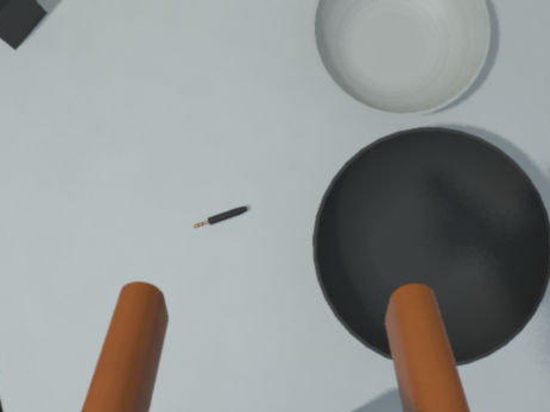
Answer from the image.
my fingertips and the spot at (31,242), less than 28 cm apart? no
How close are the fingertips to the bowl seen at (434,238), distance-wise? Answer in a sentence. That's about 31.9 cm.
Does the bowl seen at (400,51) lie on the left-hand or right-hand side of the gripper? Tell me briefly. From what I can see, right.
Test item: indicate whether the plug seen at (222,216) is located left or right of the gripper. Tell me briefly. Left!
How far should I advance the hand so its fingertips are level with the bowl seen at (400,51)? Tell me briefly. Estimated 34.4 cm.
